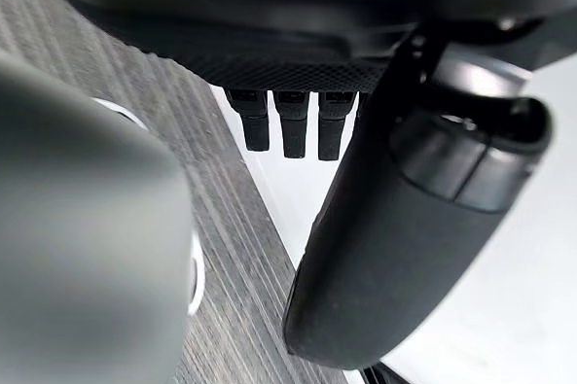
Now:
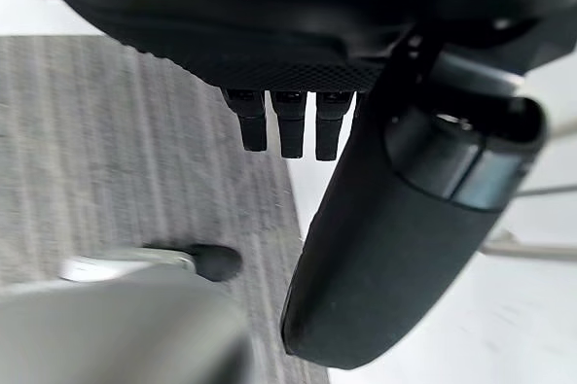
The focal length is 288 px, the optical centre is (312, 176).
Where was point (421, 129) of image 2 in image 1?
on the gripper
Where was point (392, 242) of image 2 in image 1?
on the gripper
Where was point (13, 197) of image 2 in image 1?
out of view
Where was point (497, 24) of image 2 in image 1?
on the gripper
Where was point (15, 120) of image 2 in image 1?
out of view
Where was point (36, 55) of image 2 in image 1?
out of view
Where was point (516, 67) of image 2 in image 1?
on the gripper
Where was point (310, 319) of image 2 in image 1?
on the gripper
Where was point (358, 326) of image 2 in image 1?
on the gripper
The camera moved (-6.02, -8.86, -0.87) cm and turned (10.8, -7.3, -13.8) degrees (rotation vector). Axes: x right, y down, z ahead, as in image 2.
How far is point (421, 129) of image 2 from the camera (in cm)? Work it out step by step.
In image 1: it moves with the camera, so can't triangulate
Estimated depth ≈ 4.1 cm
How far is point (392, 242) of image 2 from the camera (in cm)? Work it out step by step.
In image 1: it moves with the camera, so can't triangulate
Estimated depth ≈ 4.9 cm
